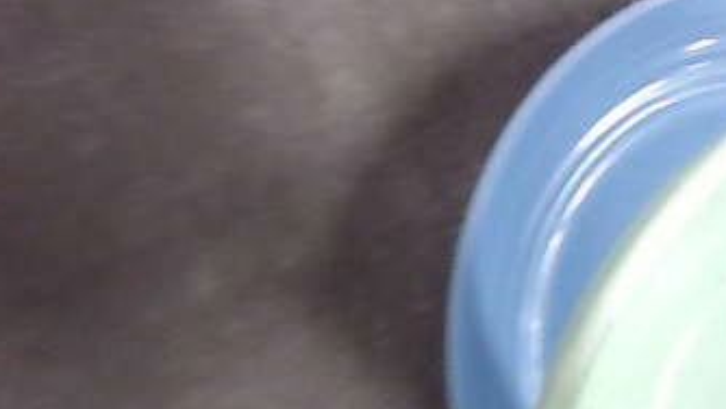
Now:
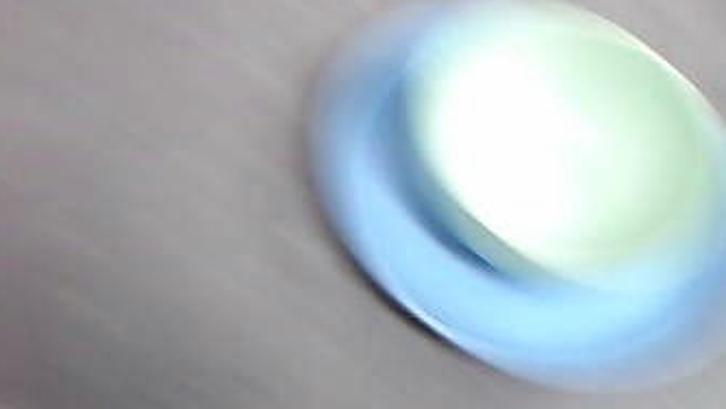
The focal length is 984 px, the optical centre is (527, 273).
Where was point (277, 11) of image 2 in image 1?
out of view
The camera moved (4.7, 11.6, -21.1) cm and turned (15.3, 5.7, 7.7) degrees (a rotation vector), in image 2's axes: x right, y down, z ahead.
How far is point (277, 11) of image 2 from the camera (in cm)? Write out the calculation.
Match in image 1: out of view, so can't triangulate
Depth ≈ 47.5 cm
